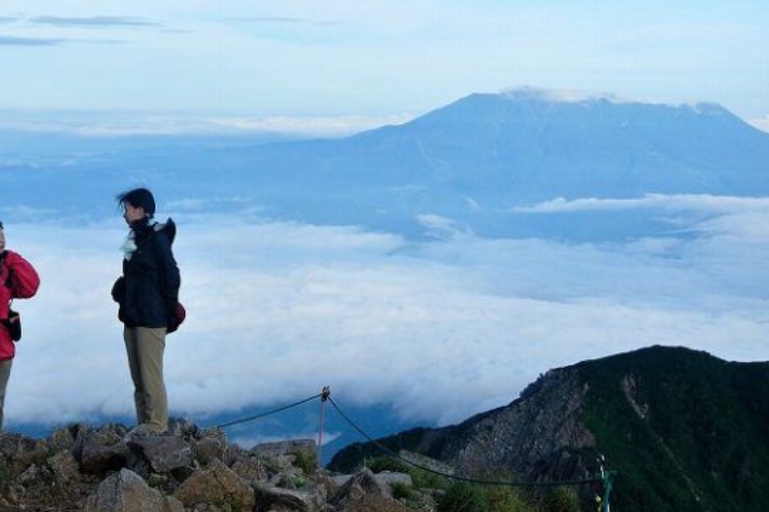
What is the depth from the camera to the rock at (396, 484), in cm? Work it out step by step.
Edges: (374, 478), (412, 482)
Physical size across the line of sight ≈ 34.5 cm
Size in the image = √((412 − 374)² + (482 − 478)²) = 38 px
Focal length ≈ 1090 px
Distance from the camera = focal length × physical size ÷ size in the image = 1090 × 34.5 ÷ 38 = 989.6 cm
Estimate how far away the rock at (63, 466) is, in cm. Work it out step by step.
Edges: (56, 452), (71, 480)
Physical size across the line of sight ≈ 25.2 cm
Size in the image = √((71 − 56)² + (480 − 452)²) = 32 px
Distance from the camera = focal length × physical size ÷ size in the image = 1090 × 25.2 ÷ 32 = 858.4 cm
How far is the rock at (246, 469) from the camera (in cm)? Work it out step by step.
Edges: (238, 457), (263, 481)
Physical size across the line of sight ≈ 27.2 cm
Size in the image = √((263 − 238)² + (481 − 457)²) = 35 px
Distance from the camera = focal length × physical size ÷ size in the image = 1090 × 27.2 ÷ 35 = 847.1 cm
